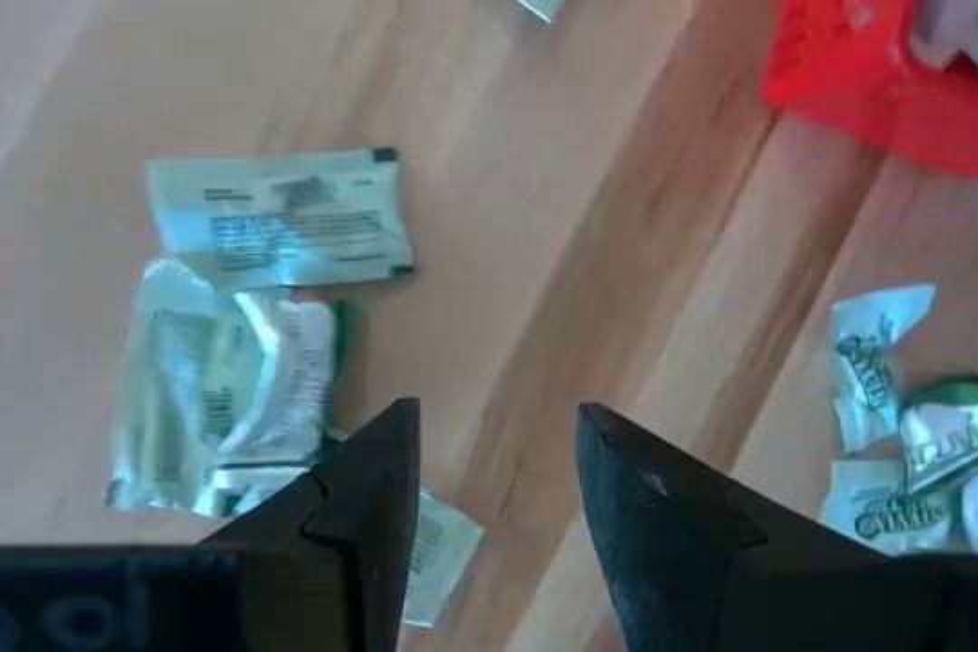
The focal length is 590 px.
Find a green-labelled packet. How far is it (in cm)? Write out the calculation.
Pixel: (958, 424)
Endpoints: (942, 380), (967, 473)
Size in the image = √((967 - 942)² + (473 - 380)²) = 96 px
Actual size ≈ 3.5 cm
Distance from the camera = focal length × actual size / size in the image = 590 × 3.5 / 96 = 21.5 cm
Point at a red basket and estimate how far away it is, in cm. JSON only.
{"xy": [946, 116], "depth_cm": 15.5}
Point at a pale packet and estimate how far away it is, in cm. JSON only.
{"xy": [897, 522], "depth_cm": 20.7}
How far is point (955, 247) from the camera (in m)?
0.21
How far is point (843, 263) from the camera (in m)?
0.20
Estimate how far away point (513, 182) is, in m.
0.17
